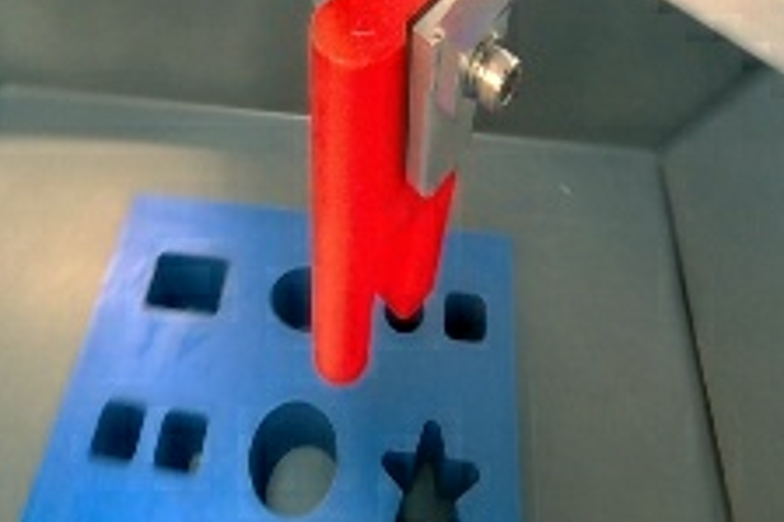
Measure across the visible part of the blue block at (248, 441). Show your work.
True size: about 22.9 cm
Endpoints: (50, 441), (516, 441)
Size in pixels = 516 - 50 = 466 px
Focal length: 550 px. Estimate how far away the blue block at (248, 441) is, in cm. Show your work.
Distance = focal length * true size / size in pixels = 550 * 22.9 / 466 = 27.0 cm
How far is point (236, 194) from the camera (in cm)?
40.0
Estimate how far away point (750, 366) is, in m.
0.308
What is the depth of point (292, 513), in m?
0.295
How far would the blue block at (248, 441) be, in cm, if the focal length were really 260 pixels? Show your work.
Distance = focal length * true size / size in pixels = 260 * 22.9 / 466 = 12.8 cm
